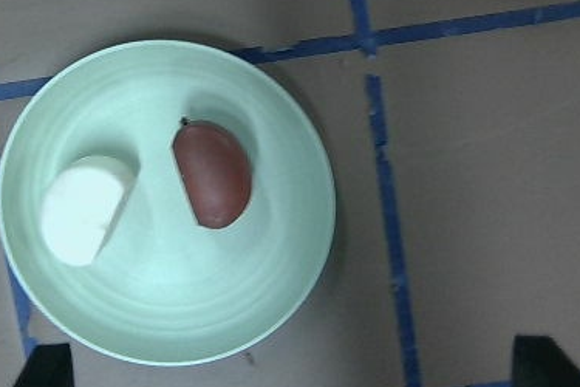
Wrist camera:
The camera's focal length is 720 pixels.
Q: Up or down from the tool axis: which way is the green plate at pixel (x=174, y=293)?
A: down
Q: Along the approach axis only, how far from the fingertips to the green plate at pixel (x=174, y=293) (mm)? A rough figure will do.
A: 285
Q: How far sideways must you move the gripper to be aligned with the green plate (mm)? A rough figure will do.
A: left: 51
